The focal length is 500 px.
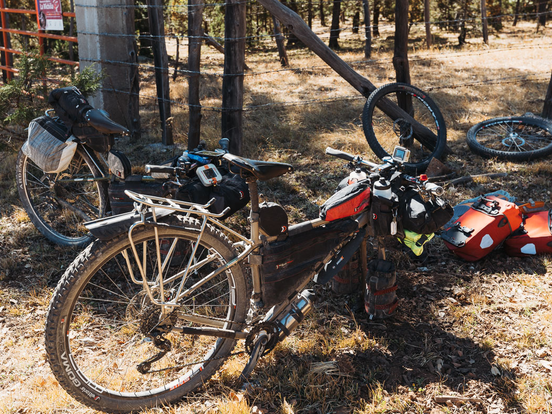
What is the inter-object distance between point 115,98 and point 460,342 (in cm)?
599

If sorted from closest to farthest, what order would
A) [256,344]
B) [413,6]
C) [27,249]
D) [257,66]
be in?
[256,344] → [27,249] → [257,66] → [413,6]

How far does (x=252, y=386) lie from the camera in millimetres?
3010

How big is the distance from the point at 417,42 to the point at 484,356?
18.9 m

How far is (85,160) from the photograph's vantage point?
4.38m

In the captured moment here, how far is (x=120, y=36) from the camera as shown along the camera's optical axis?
713 cm

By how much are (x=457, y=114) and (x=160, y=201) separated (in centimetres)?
671

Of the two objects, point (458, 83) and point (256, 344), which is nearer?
point (256, 344)

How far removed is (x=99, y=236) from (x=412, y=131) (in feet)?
15.9

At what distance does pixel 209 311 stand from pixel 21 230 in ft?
8.01

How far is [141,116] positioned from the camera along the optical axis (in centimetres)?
906

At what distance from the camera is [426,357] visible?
3261 millimetres

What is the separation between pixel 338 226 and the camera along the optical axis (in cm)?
321

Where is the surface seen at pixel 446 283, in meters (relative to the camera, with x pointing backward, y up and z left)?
(-4.08, -0.63, -1.39)

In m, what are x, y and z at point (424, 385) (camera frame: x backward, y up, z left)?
(-3.03, -1.08, -0.90)

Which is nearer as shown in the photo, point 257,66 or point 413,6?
point 257,66

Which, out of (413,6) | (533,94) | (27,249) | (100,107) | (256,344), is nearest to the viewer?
(256,344)

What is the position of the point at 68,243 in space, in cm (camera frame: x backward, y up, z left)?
(-459, -33, 187)

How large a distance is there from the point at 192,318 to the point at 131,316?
470mm

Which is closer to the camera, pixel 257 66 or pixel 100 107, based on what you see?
pixel 100 107

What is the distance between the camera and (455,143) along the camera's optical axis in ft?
22.9

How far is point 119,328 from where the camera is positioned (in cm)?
351

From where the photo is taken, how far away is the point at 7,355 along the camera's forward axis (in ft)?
11.2
